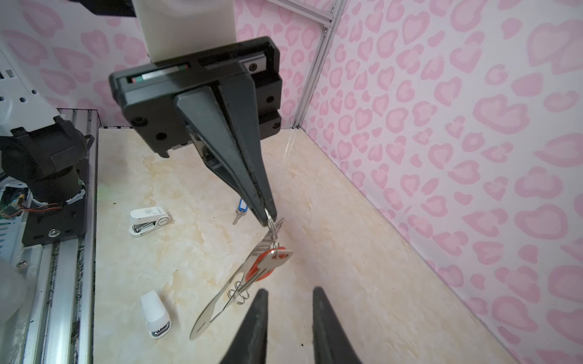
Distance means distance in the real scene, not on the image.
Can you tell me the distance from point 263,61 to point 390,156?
2.065ft

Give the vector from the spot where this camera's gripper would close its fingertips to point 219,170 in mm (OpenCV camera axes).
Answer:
(-50, -59, 56)

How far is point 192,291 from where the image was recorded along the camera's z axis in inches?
13.86

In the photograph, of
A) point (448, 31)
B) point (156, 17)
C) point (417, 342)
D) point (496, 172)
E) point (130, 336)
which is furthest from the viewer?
point (448, 31)

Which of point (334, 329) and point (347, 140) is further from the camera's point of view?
point (347, 140)

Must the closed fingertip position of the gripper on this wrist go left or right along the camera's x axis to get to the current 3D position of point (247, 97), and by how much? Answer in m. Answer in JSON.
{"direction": "left", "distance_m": 0.024}

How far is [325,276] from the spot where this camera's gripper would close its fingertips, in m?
0.395

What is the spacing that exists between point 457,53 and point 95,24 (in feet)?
2.913

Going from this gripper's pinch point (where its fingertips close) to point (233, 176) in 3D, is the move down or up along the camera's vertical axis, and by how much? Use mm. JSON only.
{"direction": "up", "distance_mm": 54}

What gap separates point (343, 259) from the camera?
0.501 meters

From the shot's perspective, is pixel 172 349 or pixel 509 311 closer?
pixel 172 349

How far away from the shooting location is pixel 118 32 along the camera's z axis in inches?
20.49

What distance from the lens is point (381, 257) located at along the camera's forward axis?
0.546 metres

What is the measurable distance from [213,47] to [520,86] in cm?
62.5

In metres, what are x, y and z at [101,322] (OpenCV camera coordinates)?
(-0.268, 0.187, 0.290)

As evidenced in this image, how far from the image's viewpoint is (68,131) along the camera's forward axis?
325 millimetres

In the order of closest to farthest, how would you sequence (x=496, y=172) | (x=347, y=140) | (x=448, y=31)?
(x=496, y=172)
(x=448, y=31)
(x=347, y=140)

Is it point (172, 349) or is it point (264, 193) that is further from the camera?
point (172, 349)

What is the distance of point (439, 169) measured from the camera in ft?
1.849

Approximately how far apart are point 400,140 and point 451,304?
430 mm

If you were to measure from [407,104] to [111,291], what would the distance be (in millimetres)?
790

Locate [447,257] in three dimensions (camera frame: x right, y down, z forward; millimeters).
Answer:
(441, 197, 571)

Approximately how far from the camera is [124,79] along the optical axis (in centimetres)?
11.0

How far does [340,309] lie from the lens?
1.349 feet

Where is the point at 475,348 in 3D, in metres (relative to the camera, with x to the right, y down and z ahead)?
(0.407, 0.341, 0.445)

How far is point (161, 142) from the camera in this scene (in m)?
0.141

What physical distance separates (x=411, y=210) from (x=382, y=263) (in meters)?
0.205
